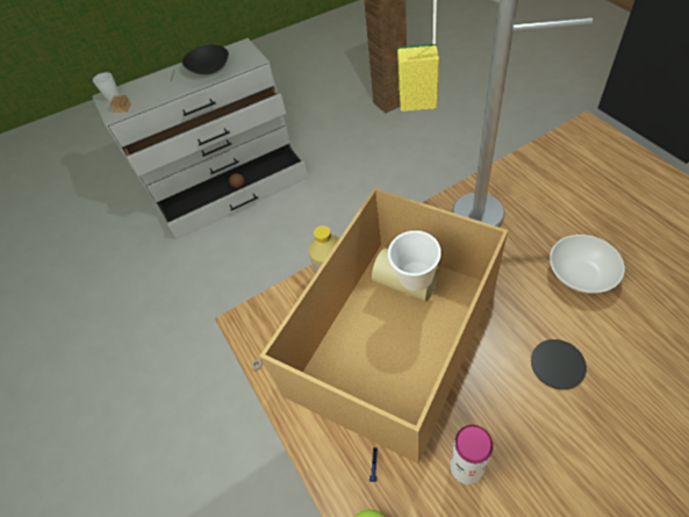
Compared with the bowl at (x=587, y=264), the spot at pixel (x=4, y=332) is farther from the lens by 105.7cm.
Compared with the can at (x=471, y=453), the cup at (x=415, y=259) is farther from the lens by 22.1cm.
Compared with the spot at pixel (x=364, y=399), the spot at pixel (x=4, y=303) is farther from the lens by 124.6cm.
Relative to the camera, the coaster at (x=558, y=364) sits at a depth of 85.4cm.
